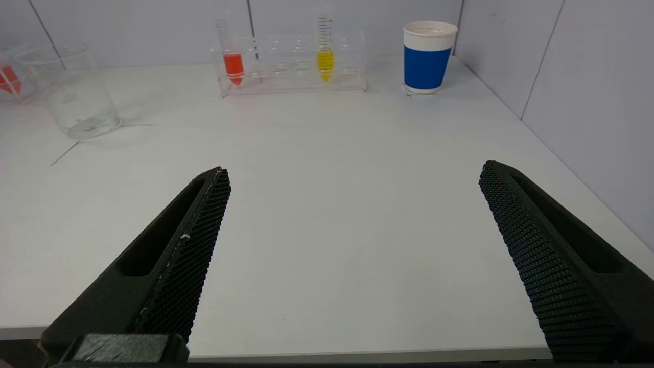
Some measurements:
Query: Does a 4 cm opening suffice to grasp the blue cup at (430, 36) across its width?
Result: nope
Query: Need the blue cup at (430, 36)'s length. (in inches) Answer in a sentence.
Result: The actual length of the blue cup at (430, 36) is close to 4 in.
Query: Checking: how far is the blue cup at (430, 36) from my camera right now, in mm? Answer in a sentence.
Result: The z-distance from the camera to the blue cup at (430, 36) is 455 mm.
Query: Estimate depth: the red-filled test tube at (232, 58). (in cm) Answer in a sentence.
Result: From the viewpoint of this photo, the red-filled test tube at (232, 58) is 51 cm away.
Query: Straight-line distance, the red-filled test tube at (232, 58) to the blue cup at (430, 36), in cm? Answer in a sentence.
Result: The red-filled test tube at (232, 58) and the blue cup at (430, 36) sit about 29 cm from each other.
